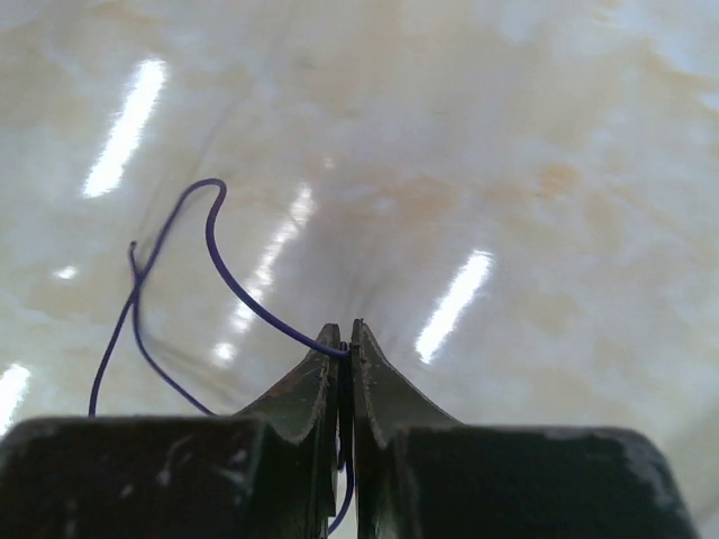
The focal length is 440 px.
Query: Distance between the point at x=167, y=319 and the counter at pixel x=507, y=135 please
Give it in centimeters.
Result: 13.8
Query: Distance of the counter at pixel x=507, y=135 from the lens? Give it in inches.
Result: 6.0
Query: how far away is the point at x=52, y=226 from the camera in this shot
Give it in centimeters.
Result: 15.5
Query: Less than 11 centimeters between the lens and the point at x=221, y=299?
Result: no
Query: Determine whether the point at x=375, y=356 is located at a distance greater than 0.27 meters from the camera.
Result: no
